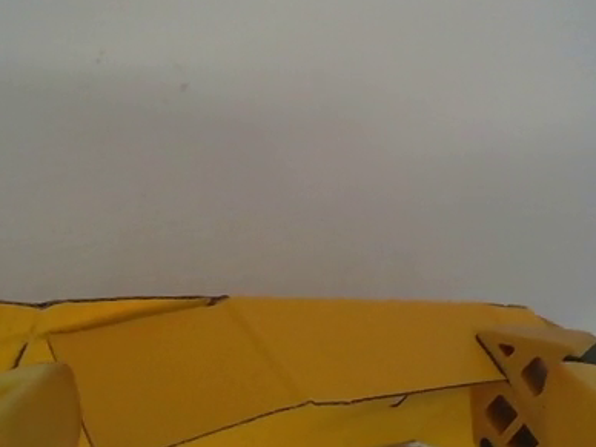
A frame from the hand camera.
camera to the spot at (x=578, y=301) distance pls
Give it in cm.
43.4 cm
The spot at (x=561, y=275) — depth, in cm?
42.6 cm
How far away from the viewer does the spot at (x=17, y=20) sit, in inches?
9.1 in
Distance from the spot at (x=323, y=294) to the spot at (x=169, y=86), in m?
0.125 m
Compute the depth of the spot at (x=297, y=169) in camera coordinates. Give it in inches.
11.9 in
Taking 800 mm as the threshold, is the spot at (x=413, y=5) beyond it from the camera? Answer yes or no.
no
